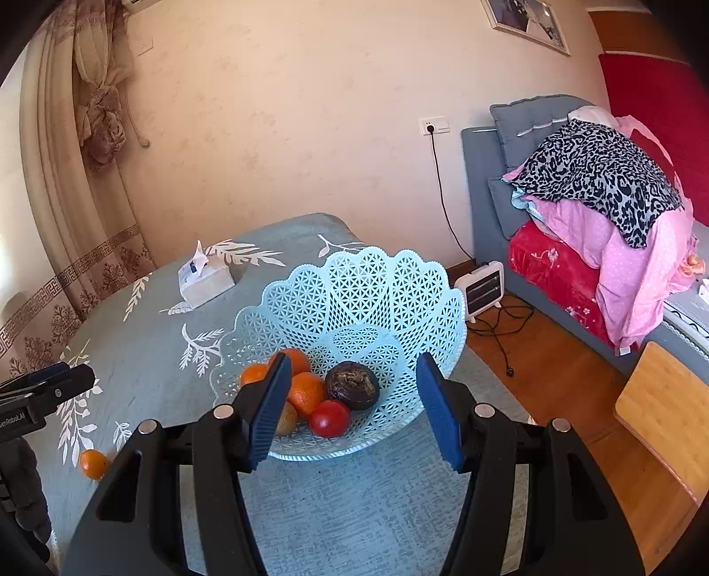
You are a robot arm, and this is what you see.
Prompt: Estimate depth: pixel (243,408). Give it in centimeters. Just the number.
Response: 7.9

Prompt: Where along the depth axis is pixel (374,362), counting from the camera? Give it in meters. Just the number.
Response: 0.235

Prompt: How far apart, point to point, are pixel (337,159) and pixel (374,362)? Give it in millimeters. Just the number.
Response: 1131

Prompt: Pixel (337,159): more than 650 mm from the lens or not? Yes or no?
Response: Yes

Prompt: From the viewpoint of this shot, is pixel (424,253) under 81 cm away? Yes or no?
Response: No

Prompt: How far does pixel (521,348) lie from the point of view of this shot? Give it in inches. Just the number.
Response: 40.7

